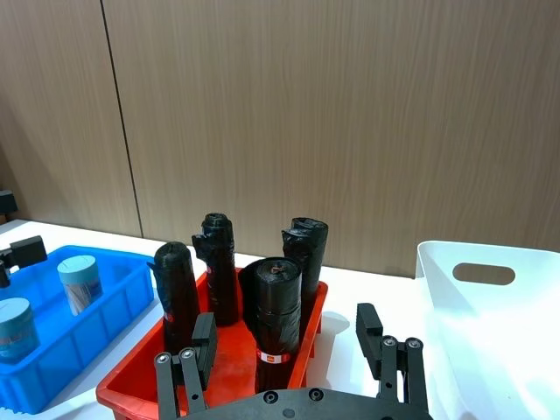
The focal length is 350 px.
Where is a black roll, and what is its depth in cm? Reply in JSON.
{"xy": [213, 245], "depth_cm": 43.7}
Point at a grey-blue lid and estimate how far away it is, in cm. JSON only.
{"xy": [76, 270], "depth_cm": 47.1}
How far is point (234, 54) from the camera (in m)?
0.559
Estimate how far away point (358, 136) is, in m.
0.541
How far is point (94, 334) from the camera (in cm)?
42.6
